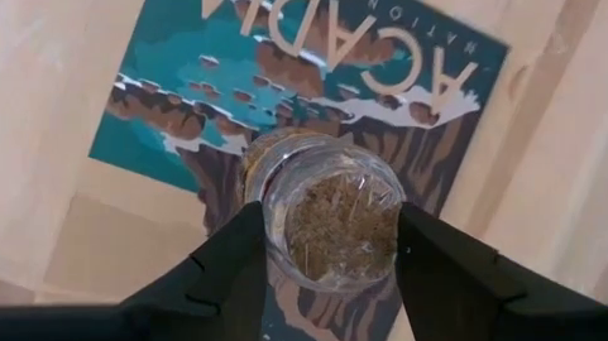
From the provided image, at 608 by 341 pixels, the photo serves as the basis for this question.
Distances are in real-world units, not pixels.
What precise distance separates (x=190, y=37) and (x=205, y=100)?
0.085 feet

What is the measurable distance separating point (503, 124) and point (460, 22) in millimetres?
52

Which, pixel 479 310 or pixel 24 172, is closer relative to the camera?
pixel 479 310

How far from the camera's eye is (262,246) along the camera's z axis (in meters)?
0.090

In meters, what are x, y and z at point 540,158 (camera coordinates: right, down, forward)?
(0.113, -0.006, 0.200)

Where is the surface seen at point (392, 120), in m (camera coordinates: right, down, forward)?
(0.039, -0.022, 0.182)

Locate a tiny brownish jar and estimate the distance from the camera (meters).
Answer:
[333, 225], 0.103 meters

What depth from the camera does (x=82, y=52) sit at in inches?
6.56

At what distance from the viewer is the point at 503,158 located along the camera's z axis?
19.8 cm

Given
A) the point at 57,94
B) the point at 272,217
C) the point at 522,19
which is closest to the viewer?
the point at 272,217

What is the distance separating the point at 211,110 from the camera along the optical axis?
169 millimetres

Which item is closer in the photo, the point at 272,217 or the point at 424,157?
the point at 272,217

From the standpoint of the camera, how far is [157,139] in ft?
0.550

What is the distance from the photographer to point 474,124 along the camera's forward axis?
190 mm

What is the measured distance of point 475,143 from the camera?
7.65 inches

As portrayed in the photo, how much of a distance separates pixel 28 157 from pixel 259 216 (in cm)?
13.0

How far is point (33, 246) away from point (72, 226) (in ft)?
0.068

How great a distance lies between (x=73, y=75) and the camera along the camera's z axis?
16.7cm
